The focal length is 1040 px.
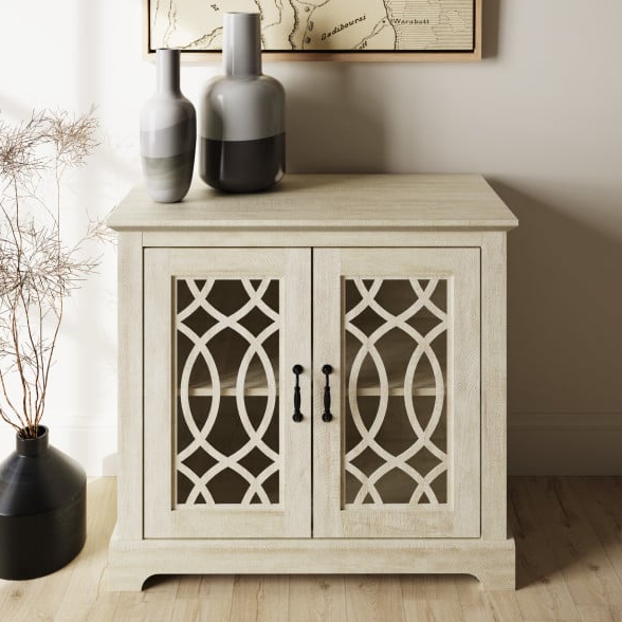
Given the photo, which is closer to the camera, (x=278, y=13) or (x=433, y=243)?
(x=433, y=243)

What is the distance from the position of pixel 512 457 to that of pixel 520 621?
0.78m

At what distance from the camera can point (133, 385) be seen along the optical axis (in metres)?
2.33

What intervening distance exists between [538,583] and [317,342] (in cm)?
78

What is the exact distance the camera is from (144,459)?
2358 millimetres

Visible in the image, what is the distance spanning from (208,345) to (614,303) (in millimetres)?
1230

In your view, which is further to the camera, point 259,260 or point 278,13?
point 278,13

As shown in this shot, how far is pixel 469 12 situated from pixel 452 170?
0.42 metres

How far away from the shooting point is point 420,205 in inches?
93.6

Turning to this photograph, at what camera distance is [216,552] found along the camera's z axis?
7.83ft

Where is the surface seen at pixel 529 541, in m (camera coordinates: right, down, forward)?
(0.55, 0.58, 2.64)

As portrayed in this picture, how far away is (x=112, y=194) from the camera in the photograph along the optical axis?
2856mm

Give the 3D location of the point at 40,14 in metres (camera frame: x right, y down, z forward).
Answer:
(-0.71, -0.78, 2.75)

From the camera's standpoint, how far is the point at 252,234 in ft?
7.44

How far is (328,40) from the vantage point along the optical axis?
2.74m

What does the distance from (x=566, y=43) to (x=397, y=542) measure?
1.37 meters

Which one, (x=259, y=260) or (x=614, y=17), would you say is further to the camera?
(x=614, y=17)

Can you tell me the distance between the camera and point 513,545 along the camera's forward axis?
7.82 feet

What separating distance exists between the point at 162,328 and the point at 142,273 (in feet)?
0.43

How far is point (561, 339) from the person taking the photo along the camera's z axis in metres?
2.94

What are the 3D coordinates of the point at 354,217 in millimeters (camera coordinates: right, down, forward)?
(95, -203, 2259)
